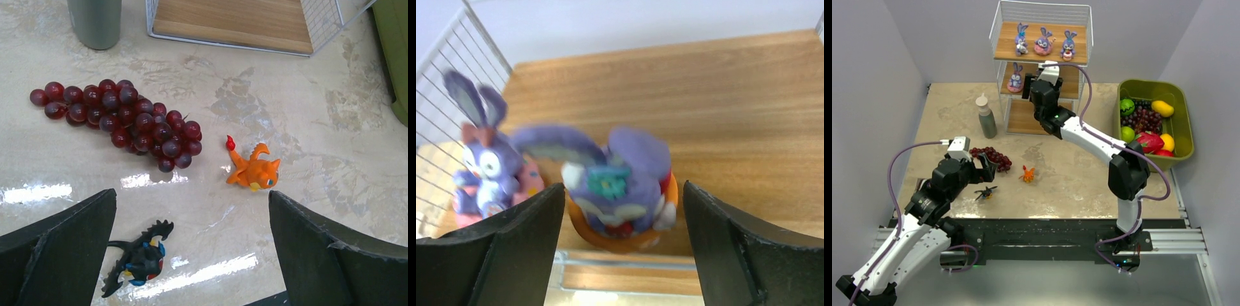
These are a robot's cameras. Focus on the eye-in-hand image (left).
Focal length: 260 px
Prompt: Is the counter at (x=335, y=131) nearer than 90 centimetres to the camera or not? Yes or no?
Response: Yes

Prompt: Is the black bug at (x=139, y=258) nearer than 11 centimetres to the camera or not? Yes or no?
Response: No

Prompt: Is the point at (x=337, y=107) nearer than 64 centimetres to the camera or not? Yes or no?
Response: Yes

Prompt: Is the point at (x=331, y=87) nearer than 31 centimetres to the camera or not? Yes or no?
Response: No

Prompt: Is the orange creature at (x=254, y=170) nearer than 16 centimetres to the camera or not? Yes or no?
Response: No

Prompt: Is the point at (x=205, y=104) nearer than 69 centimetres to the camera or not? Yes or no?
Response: Yes

